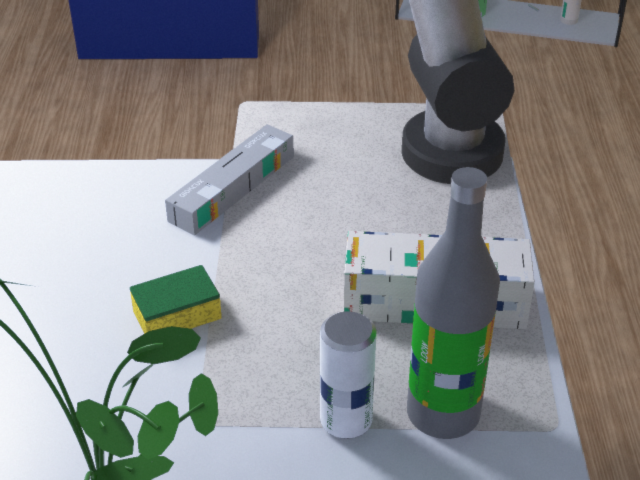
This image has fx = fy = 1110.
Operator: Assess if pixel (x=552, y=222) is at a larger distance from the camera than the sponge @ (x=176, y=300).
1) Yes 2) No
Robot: 1
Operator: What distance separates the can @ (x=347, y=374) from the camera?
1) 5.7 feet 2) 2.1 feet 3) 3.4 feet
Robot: 3
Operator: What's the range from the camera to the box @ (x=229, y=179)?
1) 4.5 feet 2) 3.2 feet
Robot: 1
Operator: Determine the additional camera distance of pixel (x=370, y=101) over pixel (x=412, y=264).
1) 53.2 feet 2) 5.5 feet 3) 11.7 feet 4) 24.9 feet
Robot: 2
